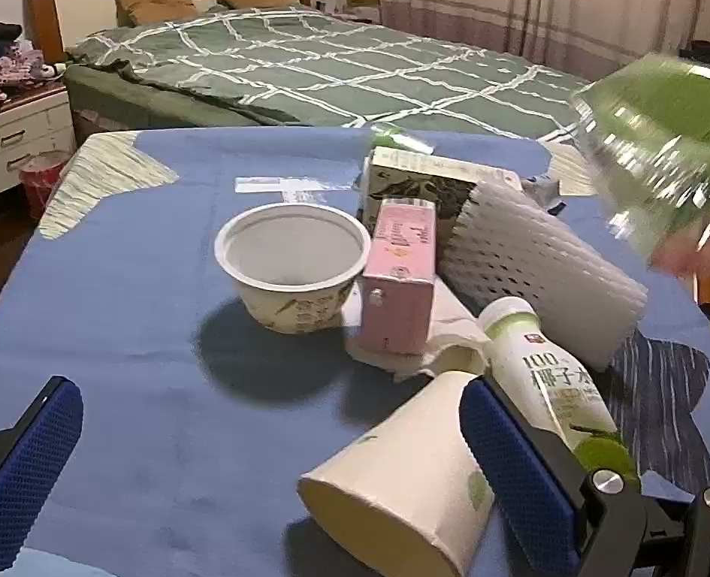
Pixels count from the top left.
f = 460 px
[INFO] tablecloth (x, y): x=134, y=331
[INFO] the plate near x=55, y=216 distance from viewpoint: not in this picture
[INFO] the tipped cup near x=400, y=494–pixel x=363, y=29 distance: 274.7 centimetres
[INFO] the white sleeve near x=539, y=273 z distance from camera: 29.7 centimetres
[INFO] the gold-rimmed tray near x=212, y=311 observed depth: no gold-rimmed tray in view
